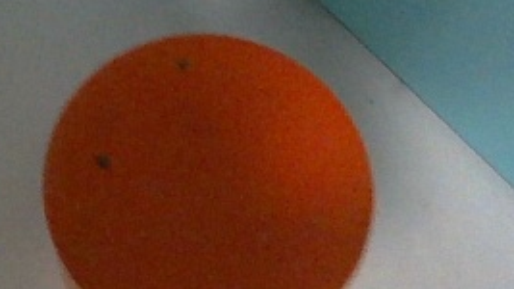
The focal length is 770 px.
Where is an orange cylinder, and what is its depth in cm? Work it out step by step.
Location: (208, 189)
Edges: (57, 250), (367, 151)
Apparent span = √((367 - 57)² + (250 - 151)²) = 325 px
Actual span ≈ 4.5 cm
Distance from the camera = focal length · actual span / apparent span = 770 · 4.5 / 325 = 10.7 cm
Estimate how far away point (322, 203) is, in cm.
10.4
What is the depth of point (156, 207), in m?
0.102
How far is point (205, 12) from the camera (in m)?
0.210
